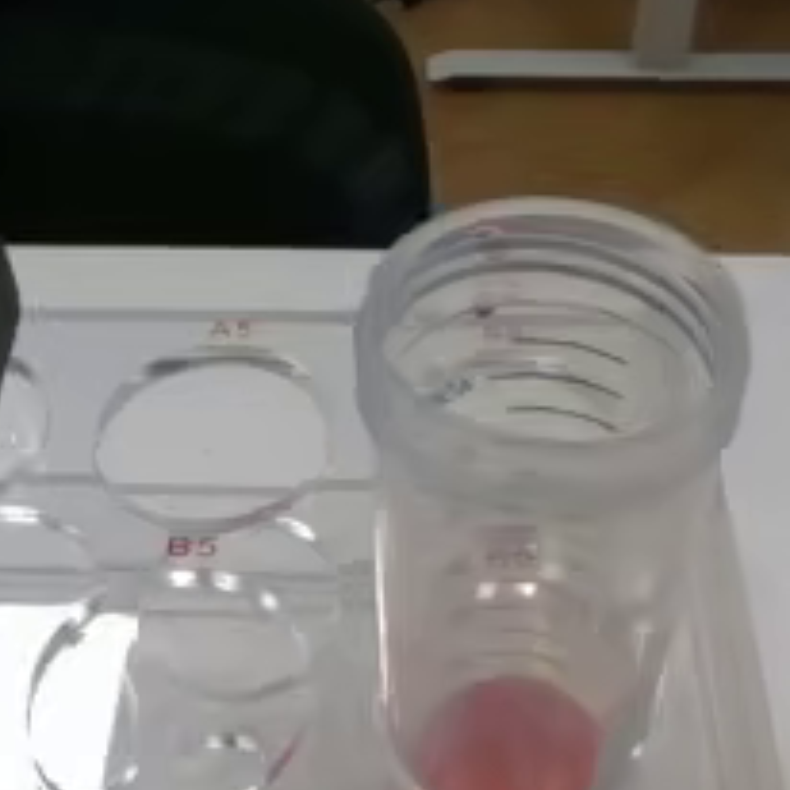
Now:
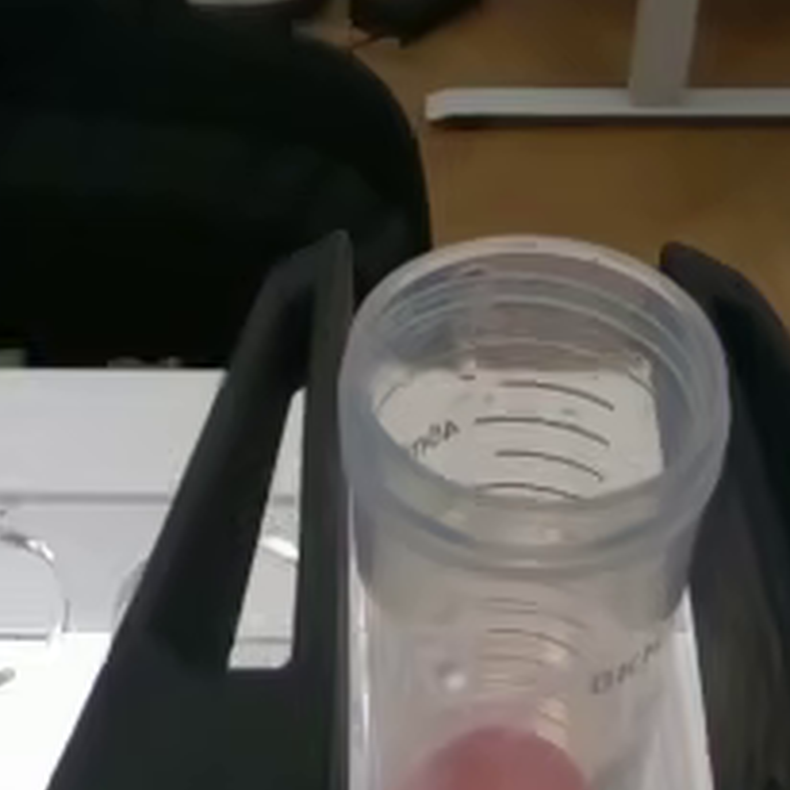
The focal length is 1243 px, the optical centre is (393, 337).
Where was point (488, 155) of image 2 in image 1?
[490, 115]
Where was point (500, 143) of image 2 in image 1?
[502, 104]
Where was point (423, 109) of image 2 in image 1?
[425, 67]
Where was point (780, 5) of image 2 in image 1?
out of view
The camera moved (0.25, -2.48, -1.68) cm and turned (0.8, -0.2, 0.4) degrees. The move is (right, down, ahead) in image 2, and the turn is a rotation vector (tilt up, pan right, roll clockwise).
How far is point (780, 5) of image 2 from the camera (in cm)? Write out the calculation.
Match in image 1: out of view, so can't triangulate
Depth ≈ 186.3 cm
